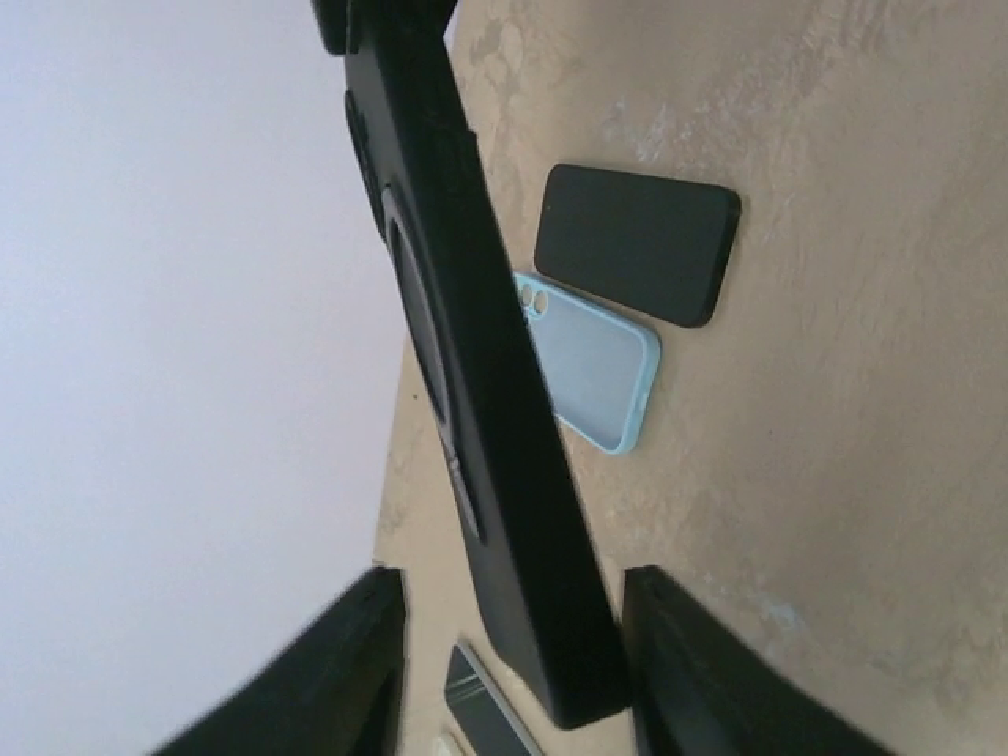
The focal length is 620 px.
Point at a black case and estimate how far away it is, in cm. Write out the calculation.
Position in the image: (641, 243)
Edge pixels: (617, 301), (648, 176)
Span in pixels = sqrt((648 - 617)^2 + (301 - 176)^2) = 129 px
Real span ≈ 7.0 cm
Distance from the camera = focal length * real span / span in pixels = 620 * 7.0 / 129 = 33.6 cm
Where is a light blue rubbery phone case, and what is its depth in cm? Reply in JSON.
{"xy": [600, 358], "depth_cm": 37.1}
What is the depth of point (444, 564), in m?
0.56
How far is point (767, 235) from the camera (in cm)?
28.2
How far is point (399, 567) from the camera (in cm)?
64.3
